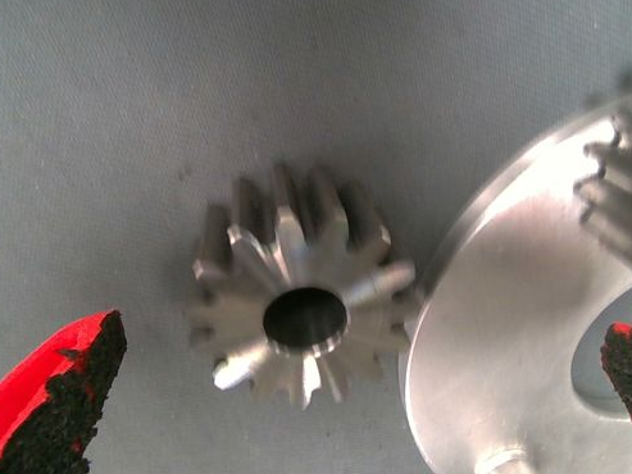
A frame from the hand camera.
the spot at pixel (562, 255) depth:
0.12 m
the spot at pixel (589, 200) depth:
0.11 m
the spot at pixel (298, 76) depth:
0.10 m
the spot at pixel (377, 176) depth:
0.11 m
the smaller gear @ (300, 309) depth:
0.10 m
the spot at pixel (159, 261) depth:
0.11 m
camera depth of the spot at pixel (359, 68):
0.10 m
